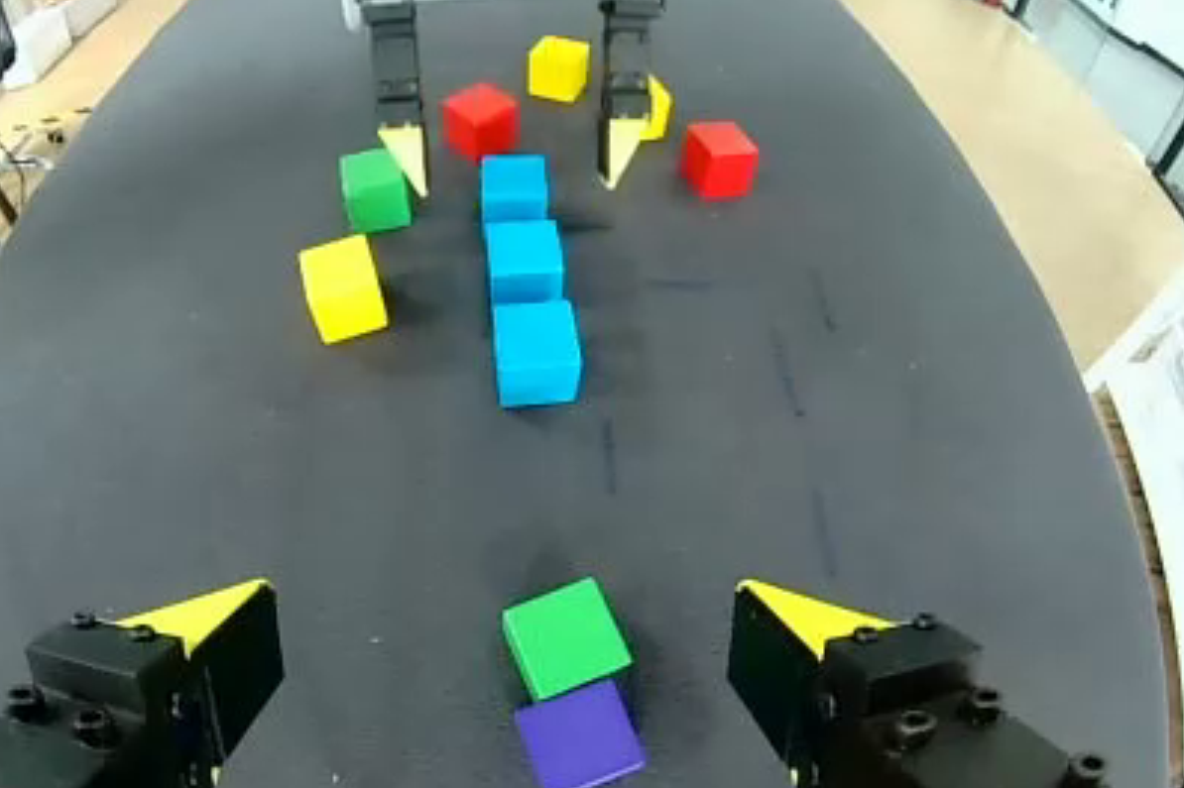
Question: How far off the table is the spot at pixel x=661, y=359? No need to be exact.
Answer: It's 0 millimetres up.

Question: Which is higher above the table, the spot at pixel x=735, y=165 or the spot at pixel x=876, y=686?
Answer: The spot at pixel x=876, y=686 is higher.

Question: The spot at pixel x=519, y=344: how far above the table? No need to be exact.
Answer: It's 29 millimetres up.

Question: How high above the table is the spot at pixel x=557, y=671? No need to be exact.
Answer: It's 30 millimetres up.

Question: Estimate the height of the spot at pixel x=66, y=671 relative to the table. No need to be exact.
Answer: Its height is 150 millimetres.

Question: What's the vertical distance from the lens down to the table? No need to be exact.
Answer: It's 218 millimetres up.

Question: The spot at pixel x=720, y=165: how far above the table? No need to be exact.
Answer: It's 22 millimetres up.

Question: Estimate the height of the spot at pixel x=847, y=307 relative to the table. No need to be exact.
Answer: Its height is 0 millimetres.

